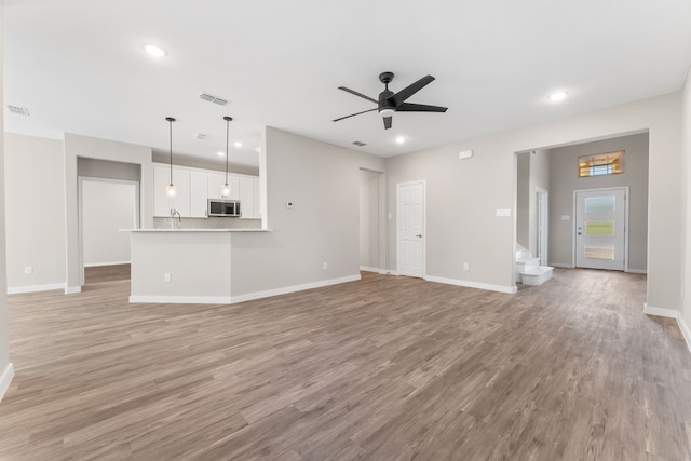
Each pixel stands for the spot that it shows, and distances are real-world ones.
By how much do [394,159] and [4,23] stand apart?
599 cm

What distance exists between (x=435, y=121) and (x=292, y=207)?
2831 mm

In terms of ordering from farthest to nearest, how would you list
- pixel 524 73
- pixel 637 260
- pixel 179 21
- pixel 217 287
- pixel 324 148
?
1. pixel 637 260
2. pixel 324 148
3. pixel 217 287
4. pixel 524 73
5. pixel 179 21

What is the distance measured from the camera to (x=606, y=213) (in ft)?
23.9

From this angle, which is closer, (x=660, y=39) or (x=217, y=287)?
(x=660, y=39)

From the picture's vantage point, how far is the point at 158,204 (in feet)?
20.5

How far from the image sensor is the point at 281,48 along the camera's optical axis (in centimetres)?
263

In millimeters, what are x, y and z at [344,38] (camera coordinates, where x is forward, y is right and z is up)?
(2482, -5, 1710)

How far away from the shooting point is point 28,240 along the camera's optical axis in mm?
5180

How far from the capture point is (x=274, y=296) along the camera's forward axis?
475cm

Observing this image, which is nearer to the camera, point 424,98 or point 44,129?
point 424,98

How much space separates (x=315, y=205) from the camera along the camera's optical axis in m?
5.48

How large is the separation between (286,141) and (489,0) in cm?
362

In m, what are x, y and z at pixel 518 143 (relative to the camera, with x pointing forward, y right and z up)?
(4.80, 2.98, 1.51)

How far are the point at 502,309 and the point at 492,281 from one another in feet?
4.09

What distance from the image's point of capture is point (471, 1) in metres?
2.08

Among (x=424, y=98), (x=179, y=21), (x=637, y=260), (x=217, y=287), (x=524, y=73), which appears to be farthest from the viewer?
(x=637, y=260)

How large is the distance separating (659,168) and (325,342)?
4.76 m

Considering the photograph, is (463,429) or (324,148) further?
(324,148)

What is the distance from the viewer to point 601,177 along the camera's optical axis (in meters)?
7.34

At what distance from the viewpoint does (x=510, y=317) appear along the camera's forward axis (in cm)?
361

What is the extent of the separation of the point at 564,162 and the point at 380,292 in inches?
273

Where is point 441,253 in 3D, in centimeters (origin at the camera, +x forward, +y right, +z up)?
(591, 202, -48)
